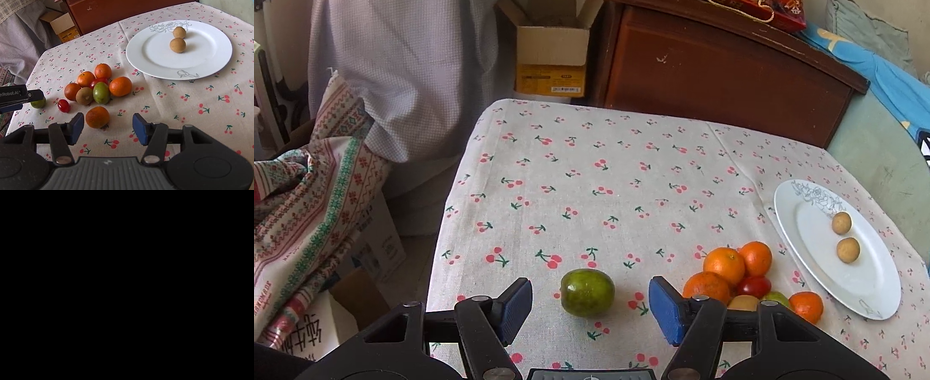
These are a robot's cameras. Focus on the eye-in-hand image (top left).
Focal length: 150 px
the single orange at pixel column 97, row 117 physical width (mm) = 31
the plate at pixel column 160, row 58 depth estimate (mm) = 245
